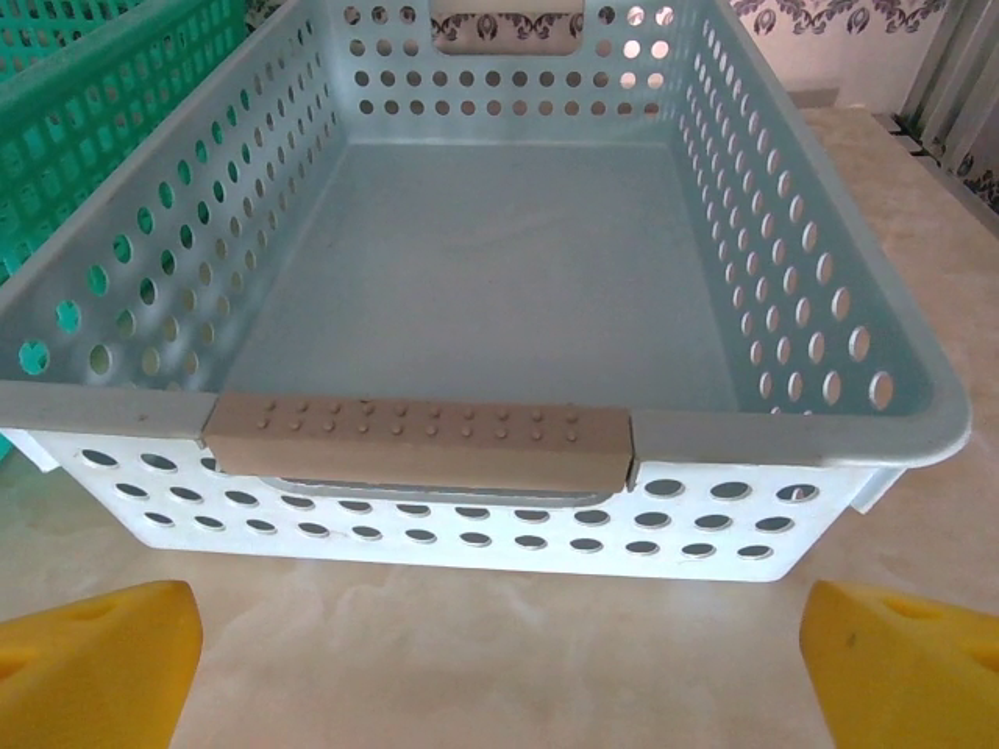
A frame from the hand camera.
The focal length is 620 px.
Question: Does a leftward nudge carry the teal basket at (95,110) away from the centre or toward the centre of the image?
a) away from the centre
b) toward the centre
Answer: a)

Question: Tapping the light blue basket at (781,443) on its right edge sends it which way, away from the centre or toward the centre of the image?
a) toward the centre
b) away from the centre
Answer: a)

